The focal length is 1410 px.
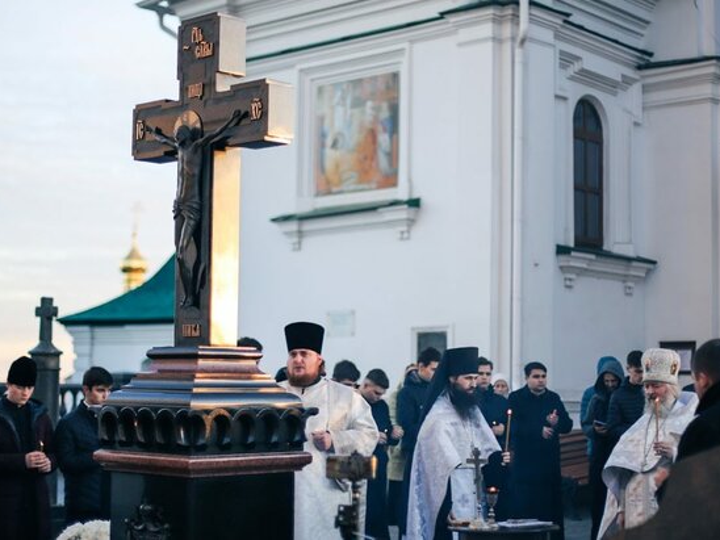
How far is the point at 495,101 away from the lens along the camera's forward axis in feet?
63.1

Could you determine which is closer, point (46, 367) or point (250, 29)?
point (46, 367)

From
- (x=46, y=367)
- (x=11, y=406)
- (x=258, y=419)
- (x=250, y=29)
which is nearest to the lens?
(x=258, y=419)

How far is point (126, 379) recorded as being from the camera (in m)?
21.1

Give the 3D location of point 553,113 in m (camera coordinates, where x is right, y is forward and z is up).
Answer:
(2.74, 19.87, 2.21)

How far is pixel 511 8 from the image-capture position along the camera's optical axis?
19.3m

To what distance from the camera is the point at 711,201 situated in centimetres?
2145

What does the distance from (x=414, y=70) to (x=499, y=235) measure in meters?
2.82

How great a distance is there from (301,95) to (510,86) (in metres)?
3.77

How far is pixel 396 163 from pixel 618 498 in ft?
38.8

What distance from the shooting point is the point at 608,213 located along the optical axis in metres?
21.4

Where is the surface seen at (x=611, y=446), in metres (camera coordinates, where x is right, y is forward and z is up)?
(2.27, 12.70, -1.59)

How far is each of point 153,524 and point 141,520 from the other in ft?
0.27

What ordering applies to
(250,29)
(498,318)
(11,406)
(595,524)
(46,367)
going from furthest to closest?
(250,29), (498,318), (46,367), (595,524), (11,406)

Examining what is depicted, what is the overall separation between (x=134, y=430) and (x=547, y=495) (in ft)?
30.3

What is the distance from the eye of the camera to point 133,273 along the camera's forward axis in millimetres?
43632

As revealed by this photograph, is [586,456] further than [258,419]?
Yes

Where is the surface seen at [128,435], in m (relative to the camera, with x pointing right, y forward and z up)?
(-0.97, 5.87, -0.69)

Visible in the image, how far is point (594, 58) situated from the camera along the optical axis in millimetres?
20809

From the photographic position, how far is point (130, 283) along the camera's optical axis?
1701 inches

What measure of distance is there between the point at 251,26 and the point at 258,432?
1741 cm

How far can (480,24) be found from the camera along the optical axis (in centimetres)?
1937

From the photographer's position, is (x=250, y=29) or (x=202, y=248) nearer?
(x=202, y=248)
